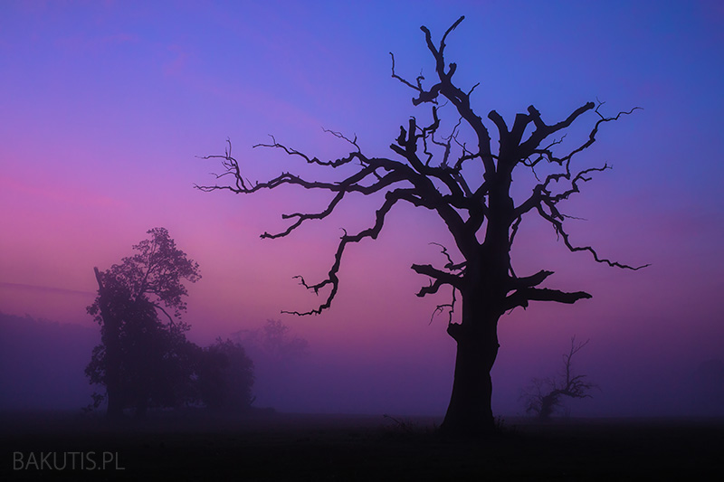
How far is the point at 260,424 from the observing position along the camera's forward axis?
32.2 m

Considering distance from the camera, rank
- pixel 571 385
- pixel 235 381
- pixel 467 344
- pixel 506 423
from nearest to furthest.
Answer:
pixel 467 344 → pixel 506 423 → pixel 571 385 → pixel 235 381

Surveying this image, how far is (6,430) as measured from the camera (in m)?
22.5

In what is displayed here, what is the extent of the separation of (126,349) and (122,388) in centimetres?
309

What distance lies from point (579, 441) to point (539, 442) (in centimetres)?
129

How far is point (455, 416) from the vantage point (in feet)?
50.3

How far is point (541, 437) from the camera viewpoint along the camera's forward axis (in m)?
14.9

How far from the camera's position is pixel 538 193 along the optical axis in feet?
62.6

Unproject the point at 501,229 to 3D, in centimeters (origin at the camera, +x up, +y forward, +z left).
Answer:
(40, 1728, -475)

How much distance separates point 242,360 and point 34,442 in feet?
143

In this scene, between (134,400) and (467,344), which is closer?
(467,344)

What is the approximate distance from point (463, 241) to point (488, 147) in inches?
173

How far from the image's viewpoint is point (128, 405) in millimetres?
41875

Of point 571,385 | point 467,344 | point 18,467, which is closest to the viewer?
point 18,467

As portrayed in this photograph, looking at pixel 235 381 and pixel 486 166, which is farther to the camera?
pixel 235 381

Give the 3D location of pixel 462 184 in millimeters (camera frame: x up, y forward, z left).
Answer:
(2223, 19844, -3899)

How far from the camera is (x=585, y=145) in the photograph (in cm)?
1928

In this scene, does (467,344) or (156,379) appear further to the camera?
(156,379)

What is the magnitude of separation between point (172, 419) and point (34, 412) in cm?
1934

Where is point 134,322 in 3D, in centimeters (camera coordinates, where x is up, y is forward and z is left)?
(-677, 4231, 1892)

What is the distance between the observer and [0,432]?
2089cm

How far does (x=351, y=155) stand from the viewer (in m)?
18.3

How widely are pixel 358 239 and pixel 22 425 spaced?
23553 mm
